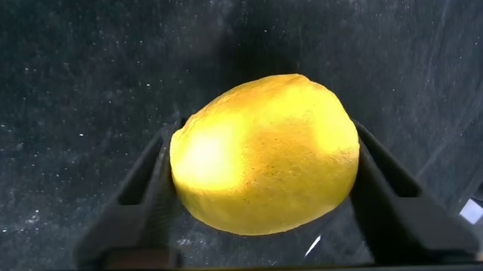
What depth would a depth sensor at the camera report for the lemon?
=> around 2.9 in
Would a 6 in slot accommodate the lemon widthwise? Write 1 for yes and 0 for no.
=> 1
